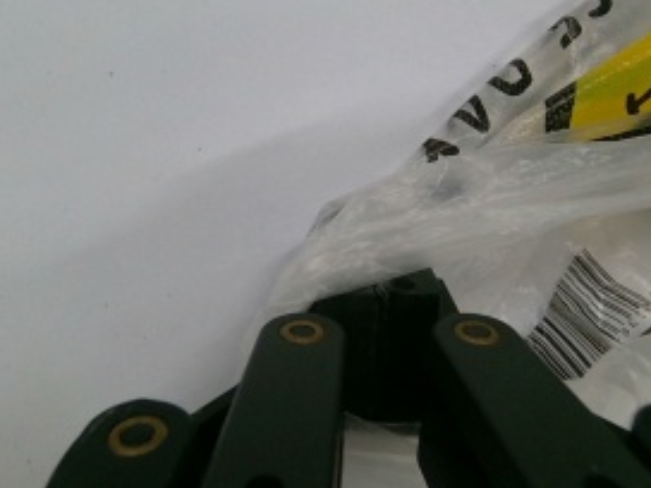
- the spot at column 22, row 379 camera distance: 93 millimeters
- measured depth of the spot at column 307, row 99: 123 millimeters
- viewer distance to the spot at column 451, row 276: 97 millimeters
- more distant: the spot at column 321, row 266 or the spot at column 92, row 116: the spot at column 92, row 116
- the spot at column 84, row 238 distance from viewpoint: 102 millimeters
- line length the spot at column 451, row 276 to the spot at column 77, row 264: 72 millimeters
